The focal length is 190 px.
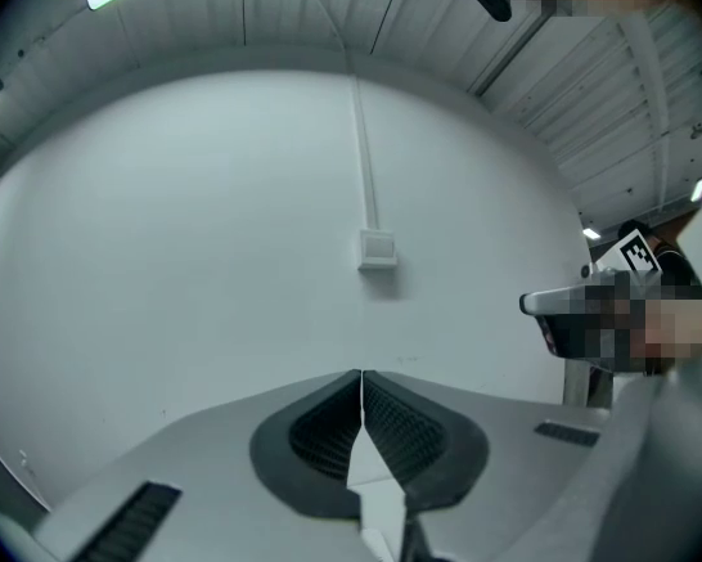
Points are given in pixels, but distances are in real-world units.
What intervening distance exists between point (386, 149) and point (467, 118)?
2.317 feet

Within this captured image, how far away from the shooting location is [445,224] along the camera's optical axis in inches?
21.86

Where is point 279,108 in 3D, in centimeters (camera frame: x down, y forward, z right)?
(-57.6, 50.0, -24.2)

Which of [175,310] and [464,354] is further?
[464,354]

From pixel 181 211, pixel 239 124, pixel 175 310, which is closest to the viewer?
pixel 175 310

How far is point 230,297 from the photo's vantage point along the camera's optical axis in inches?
15.08

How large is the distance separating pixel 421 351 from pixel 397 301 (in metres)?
0.143

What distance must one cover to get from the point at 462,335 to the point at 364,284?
0.324 m

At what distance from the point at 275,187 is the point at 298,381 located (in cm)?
46.7

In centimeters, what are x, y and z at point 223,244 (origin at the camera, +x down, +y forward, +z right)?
(-8.2, 39.7, -29.4)

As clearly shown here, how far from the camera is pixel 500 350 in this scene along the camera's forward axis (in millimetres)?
530

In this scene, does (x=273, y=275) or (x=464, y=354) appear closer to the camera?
(x=273, y=275)

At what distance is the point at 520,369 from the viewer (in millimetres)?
541

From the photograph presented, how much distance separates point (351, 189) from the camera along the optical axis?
496mm

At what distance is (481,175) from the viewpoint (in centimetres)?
66.5

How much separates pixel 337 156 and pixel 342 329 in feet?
1.578

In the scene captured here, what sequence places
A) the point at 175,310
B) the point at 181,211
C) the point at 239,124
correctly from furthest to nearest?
the point at 239,124 → the point at 181,211 → the point at 175,310

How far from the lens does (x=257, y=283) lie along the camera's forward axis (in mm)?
402

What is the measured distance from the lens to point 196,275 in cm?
37.1

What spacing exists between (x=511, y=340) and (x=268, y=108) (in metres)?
1.151

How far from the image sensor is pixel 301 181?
46.7 centimetres

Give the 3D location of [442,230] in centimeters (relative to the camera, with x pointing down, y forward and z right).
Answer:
(-15.3, 54.7, 28.0)

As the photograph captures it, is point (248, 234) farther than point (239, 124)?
No
